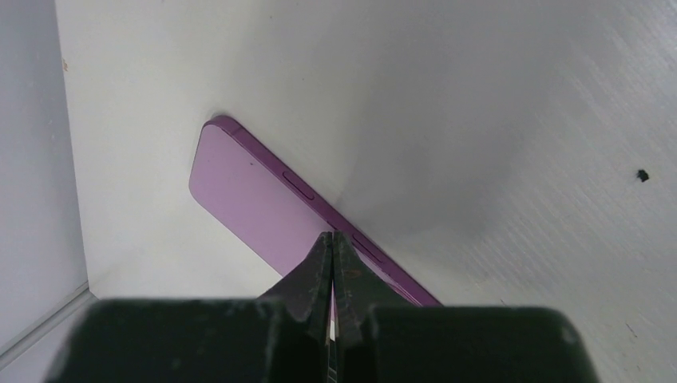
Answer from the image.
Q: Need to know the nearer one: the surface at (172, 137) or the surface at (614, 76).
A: surface at (614, 76)
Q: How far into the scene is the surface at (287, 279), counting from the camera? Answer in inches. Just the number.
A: 3.6
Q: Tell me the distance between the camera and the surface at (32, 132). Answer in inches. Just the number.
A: 10.8
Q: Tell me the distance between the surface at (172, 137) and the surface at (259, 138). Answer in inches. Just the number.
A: 2.7
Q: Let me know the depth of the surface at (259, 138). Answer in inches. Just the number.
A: 5.9
